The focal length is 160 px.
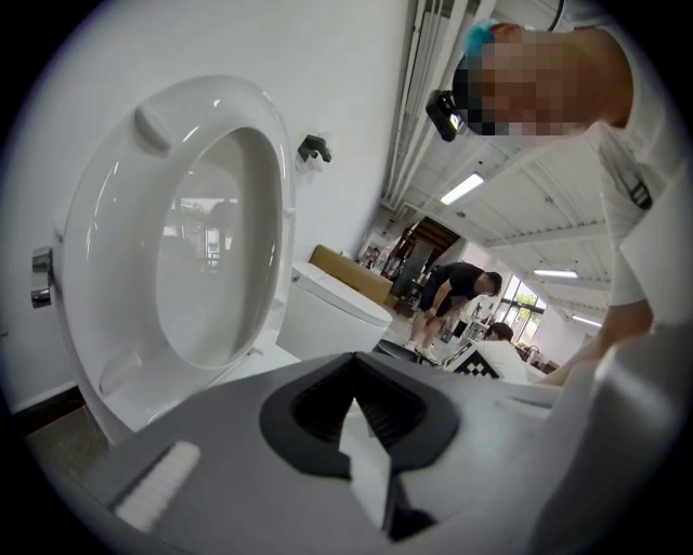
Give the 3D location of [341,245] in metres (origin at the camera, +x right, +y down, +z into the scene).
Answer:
(-0.096, -0.474, 2.424)

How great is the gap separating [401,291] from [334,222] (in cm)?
273.7

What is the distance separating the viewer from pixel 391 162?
7.843 ft

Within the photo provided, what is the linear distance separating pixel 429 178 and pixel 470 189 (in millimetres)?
976

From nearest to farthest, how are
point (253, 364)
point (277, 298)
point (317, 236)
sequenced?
point (253, 364)
point (277, 298)
point (317, 236)

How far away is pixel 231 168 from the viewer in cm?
18.0

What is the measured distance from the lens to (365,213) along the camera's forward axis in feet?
9.35

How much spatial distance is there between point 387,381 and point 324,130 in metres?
1.04

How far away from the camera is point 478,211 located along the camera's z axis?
2.73m

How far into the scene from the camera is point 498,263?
351.5 cm

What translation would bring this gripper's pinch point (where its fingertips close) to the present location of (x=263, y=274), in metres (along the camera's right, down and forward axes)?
(-0.167, -0.058, 0.178)

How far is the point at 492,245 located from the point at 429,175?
8.065 ft

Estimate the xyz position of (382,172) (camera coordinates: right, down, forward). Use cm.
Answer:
(59.6, -179.2, 250.4)

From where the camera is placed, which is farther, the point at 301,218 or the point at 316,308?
the point at 301,218

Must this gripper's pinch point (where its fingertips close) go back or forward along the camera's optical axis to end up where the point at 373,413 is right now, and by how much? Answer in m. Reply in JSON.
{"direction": "back", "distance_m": 0.027}

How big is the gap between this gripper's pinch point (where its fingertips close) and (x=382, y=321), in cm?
77.0

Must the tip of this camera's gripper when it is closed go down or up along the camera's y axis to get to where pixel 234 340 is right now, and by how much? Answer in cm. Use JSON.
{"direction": "down", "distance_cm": 5.2}

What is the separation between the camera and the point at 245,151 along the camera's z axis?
179mm

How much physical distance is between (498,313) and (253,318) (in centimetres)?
562.5

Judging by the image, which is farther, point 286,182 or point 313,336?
point 313,336

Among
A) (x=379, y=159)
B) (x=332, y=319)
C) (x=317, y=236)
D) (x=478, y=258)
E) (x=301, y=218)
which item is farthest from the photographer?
(x=478, y=258)

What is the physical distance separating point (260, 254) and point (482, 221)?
14.018 feet

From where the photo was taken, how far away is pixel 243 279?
0.27m

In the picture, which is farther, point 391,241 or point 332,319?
point 391,241

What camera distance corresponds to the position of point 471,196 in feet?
7.85

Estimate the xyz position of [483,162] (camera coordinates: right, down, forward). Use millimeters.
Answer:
(1946, -1656, 1652)

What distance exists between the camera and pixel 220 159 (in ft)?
0.51
